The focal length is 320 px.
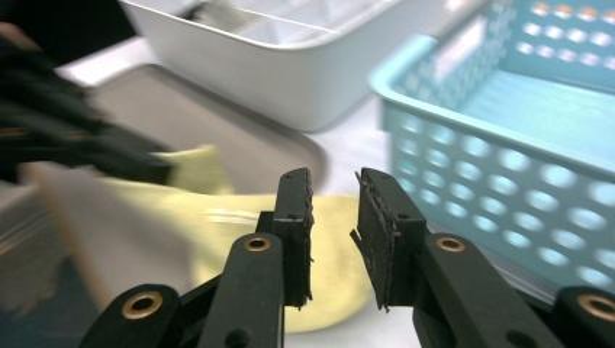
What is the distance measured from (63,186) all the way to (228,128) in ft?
0.470

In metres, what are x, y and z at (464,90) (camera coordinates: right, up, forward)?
(0.121, 0.064, 0.240)

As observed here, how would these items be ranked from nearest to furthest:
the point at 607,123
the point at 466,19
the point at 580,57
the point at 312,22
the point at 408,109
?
the point at 408,109, the point at 466,19, the point at 607,123, the point at 580,57, the point at 312,22

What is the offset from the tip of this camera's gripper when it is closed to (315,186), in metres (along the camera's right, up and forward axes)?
(-0.003, -0.002, 0.108)

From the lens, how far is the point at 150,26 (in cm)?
33.3

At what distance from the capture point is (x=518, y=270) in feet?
0.524

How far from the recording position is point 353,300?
155 millimetres

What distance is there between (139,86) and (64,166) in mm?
245

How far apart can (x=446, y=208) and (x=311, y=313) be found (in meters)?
0.091

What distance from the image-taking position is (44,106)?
165mm

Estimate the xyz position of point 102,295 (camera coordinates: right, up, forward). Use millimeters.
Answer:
(-121, -72, 185)

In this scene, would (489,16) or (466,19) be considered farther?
(489,16)

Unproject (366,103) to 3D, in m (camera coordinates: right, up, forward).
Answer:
(0.053, 0.062, 0.280)

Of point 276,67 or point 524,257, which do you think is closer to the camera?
point 524,257

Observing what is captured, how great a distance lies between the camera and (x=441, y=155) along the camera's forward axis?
0.150 m

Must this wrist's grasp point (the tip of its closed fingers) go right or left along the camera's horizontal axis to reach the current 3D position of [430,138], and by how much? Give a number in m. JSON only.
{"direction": "right", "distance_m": 0.049}

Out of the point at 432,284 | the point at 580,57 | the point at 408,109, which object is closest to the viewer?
the point at 432,284

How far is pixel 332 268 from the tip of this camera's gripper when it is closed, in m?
0.071

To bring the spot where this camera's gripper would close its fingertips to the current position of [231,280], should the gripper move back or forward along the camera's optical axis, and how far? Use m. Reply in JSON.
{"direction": "back", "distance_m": 0.056}

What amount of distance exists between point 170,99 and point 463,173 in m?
0.297

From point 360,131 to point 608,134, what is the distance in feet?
0.554

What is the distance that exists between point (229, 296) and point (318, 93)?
0.197 metres

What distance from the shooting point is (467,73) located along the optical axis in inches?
9.11

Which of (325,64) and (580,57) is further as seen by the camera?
(580,57)

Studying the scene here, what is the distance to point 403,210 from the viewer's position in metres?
0.073

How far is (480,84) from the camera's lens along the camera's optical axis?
0.859ft

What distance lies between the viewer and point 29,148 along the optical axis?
0.457ft
